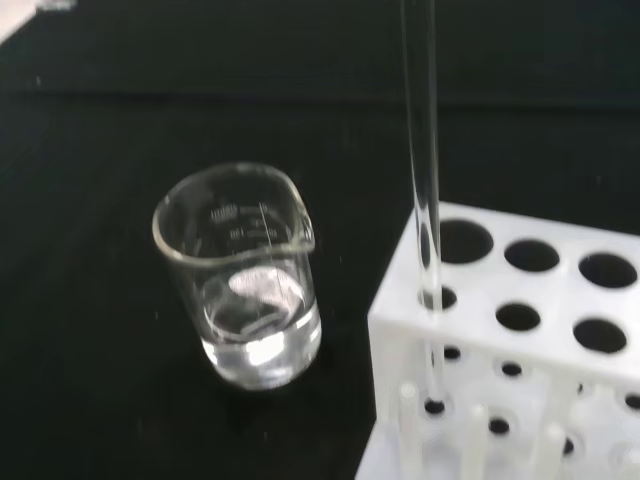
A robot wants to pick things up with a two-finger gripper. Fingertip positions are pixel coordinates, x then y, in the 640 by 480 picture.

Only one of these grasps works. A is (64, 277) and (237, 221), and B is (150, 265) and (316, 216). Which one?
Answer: B

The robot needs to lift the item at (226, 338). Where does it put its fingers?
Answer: [[147, 282], [326, 226]]

